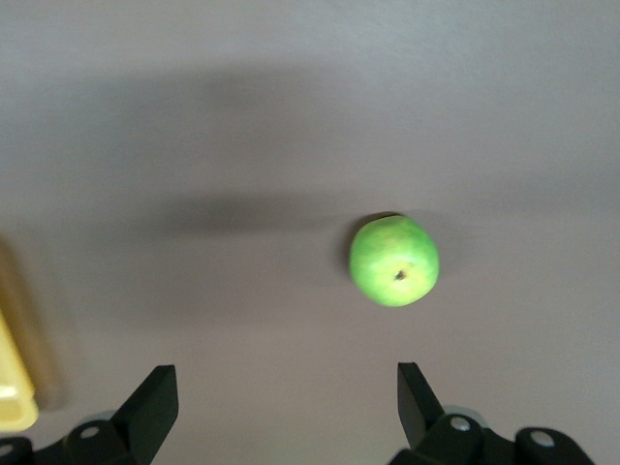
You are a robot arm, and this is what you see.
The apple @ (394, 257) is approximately 76 mm in width.
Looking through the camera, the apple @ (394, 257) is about 312 mm away.
